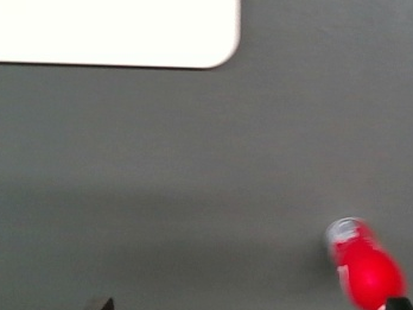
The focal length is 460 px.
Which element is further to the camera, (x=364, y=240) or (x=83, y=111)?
(x=83, y=111)

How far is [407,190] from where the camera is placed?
1.565ft

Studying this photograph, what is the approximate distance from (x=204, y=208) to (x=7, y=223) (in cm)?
20.6

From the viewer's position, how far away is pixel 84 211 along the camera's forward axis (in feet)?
1.653

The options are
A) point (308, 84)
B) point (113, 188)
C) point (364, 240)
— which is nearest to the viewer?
point (364, 240)

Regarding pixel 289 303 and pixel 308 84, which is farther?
pixel 289 303

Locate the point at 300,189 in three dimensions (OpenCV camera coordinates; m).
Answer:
(0.102, 0.037, 0.485)

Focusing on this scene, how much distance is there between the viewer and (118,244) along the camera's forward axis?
0.509m

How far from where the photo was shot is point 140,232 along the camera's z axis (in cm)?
50.5

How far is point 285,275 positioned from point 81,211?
0.231m

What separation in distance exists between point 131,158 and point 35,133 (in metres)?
0.097

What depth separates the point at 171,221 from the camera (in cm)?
50.1

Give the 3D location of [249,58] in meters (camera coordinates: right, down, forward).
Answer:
(0.044, -0.097, 0.461)

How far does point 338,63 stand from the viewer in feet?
1.496

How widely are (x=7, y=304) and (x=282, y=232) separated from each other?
30.8 centimetres

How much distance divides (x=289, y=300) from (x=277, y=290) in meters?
0.019

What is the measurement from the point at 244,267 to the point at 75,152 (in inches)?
8.51

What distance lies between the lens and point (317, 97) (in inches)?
18.28

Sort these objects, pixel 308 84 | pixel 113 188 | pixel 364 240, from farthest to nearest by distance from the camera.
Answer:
pixel 113 188 > pixel 308 84 > pixel 364 240

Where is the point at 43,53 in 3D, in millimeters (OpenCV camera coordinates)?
(-158, -99, 473)

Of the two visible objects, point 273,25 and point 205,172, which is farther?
point 205,172

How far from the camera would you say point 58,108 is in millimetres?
485

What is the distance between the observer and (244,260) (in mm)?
505
